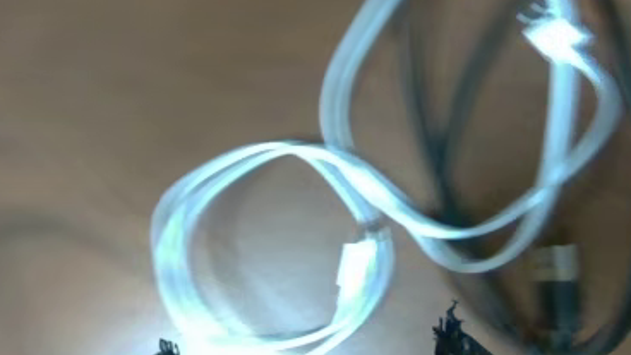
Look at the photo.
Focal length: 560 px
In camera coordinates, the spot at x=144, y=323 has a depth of 9 inches.
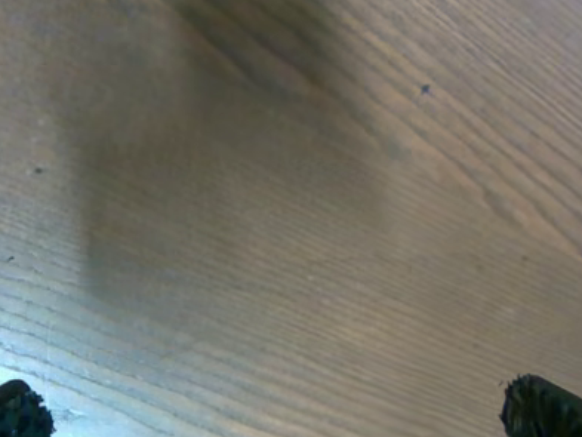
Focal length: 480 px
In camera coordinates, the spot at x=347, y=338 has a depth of 10 inches.
